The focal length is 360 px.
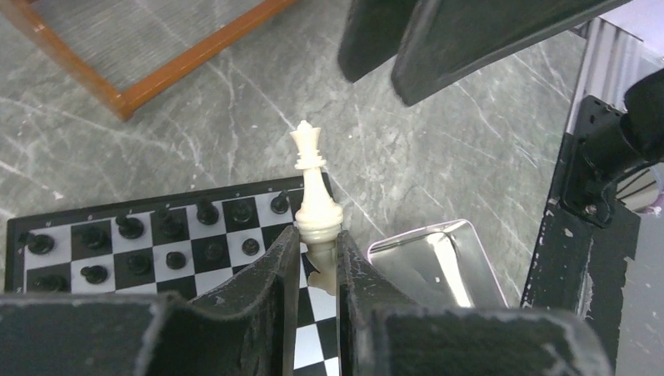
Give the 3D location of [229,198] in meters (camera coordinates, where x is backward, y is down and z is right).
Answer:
(-0.344, 0.010, -0.097)

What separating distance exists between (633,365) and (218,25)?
607 mm

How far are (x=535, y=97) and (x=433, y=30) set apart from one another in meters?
0.478

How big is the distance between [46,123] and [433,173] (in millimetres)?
407

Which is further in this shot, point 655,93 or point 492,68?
point 492,68

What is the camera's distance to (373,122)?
16.97 inches

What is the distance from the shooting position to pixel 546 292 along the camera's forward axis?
1.281 feet

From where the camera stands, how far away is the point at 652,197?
1.534 feet

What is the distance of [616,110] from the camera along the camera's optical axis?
20.31 inches

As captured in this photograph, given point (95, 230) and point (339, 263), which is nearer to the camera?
point (339, 263)

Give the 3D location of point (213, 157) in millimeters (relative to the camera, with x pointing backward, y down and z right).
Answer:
(-374, -31, -122)

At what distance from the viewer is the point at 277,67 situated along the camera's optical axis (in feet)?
1.423

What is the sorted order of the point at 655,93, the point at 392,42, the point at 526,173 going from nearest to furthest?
1. the point at 392,42
2. the point at 655,93
3. the point at 526,173

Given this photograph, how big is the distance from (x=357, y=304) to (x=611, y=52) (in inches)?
28.14

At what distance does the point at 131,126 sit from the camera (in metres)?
0.369

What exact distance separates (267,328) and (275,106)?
0.369 meters

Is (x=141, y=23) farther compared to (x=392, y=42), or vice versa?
(x=141, y=23)

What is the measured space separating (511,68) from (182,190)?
47.0cm

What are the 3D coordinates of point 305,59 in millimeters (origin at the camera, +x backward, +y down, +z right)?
(-446, -158, -33)

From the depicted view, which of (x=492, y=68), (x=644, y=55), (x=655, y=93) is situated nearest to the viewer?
(x=655, y=93)

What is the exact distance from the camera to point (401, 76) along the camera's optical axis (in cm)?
11.2

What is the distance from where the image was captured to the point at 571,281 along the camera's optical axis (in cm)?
40.0

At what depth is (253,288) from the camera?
0.085 m
